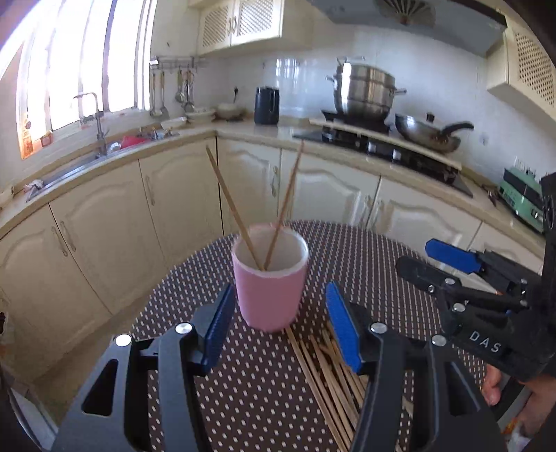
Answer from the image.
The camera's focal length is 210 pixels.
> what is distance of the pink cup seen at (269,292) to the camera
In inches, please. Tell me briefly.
Estimated at 8.3 inches.
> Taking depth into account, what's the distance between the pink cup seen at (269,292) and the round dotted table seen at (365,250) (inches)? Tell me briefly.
About 10.4 inches apart.
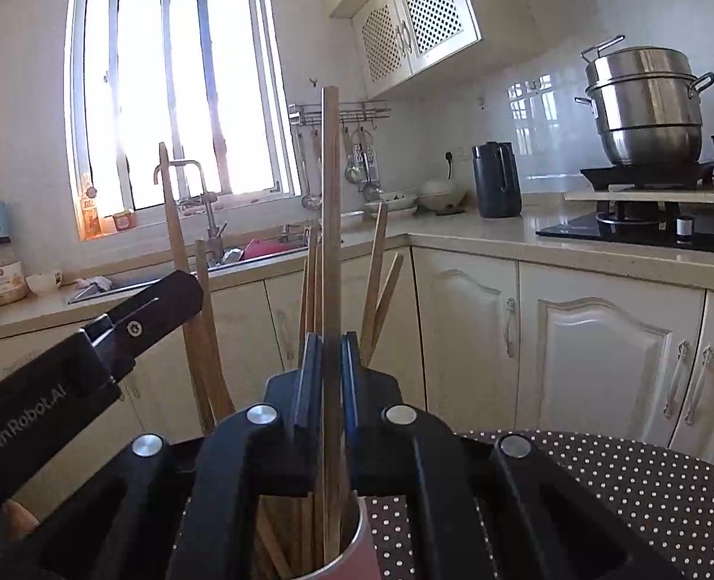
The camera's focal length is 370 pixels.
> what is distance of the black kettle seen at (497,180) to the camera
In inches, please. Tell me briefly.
Estimated at 39.9 inches.
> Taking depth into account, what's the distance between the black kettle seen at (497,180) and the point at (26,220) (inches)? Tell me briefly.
About 66.9 inches apart.
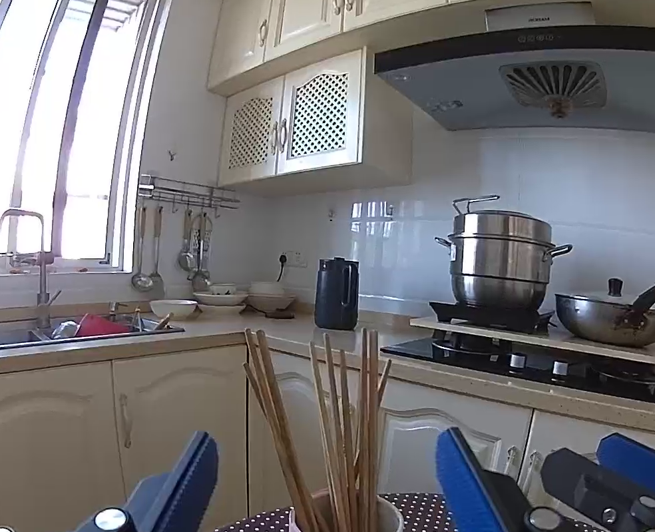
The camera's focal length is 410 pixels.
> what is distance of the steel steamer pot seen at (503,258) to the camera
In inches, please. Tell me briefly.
Estimated at 37.3 inches.
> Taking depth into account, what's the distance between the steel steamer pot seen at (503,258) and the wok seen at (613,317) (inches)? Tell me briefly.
About 12.3 inches apart.
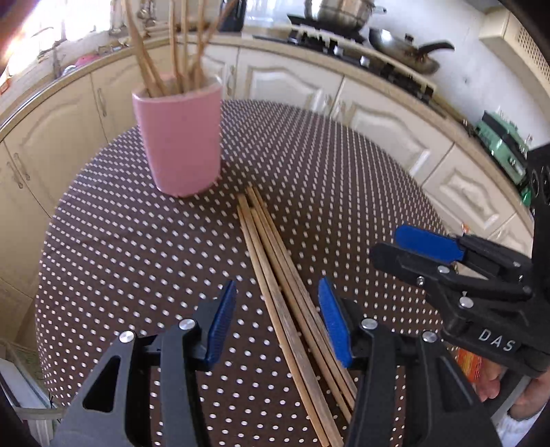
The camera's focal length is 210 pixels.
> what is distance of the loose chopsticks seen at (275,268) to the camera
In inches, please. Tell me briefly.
Estimated at 7.1 inches.
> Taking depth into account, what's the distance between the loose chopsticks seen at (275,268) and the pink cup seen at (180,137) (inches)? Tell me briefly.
About 5.4 inches apart.
